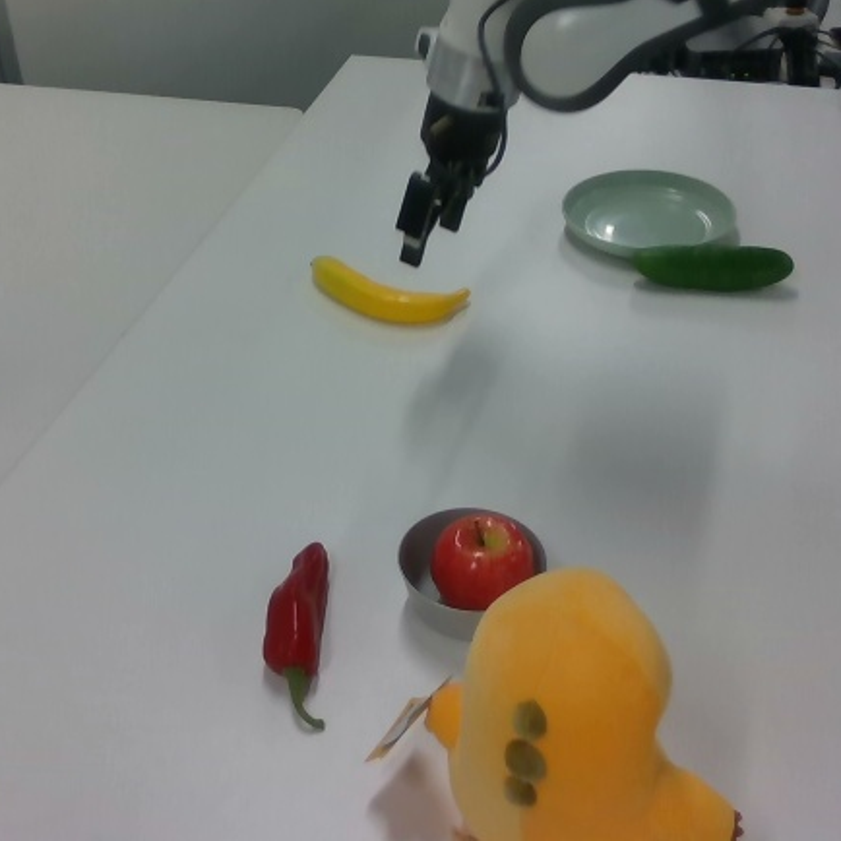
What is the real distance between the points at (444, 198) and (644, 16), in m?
0.29
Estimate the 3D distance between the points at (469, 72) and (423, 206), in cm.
12.9
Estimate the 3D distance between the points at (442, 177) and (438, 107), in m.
0.07
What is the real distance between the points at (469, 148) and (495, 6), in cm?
13.7
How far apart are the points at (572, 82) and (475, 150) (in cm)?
18.2
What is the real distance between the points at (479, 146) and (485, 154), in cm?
1.3
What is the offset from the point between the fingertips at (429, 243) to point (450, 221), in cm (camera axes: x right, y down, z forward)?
2.5, -2.5, 2.7
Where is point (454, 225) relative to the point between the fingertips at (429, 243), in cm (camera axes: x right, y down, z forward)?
2.9, -2.1, 2.6
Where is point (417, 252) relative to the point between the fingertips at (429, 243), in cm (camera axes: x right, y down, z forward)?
-1.7, 1.5, -4.6
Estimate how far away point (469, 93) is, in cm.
105.5
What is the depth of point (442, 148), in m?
1.10
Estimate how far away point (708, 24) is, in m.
0.88
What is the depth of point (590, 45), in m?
0.90
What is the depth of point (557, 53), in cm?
91.3
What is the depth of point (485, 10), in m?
1.01
